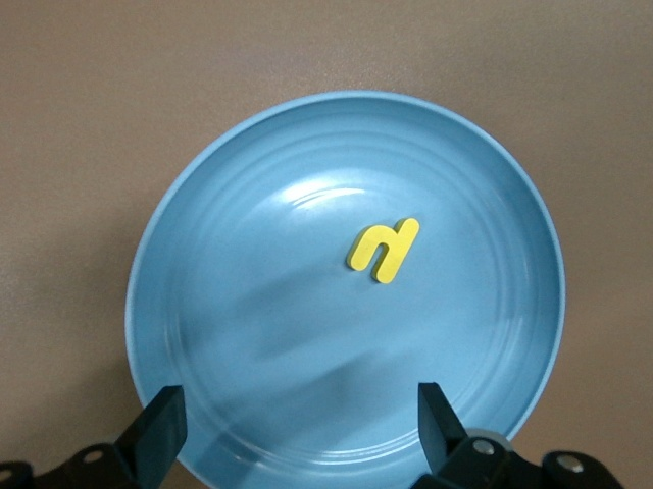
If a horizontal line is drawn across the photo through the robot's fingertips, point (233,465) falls below it.
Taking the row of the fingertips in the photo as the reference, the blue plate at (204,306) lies above it.
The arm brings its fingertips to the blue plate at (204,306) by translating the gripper 4.5 cm left, 3.0 cm up and 1.9 cm forward.
